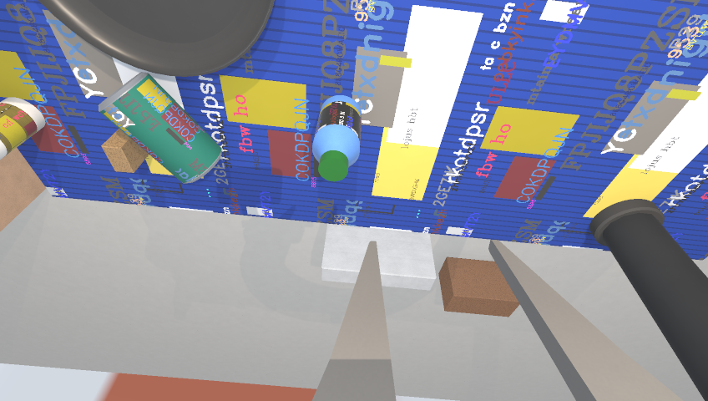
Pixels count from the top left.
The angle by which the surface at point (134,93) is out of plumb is 35°.
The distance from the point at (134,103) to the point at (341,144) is 22 cm.
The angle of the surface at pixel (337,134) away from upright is 29°.
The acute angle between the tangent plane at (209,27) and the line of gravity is 90°.
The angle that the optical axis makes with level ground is 46°.
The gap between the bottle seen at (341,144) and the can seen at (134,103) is 13 cm.
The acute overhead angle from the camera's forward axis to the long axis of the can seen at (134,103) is 32°.
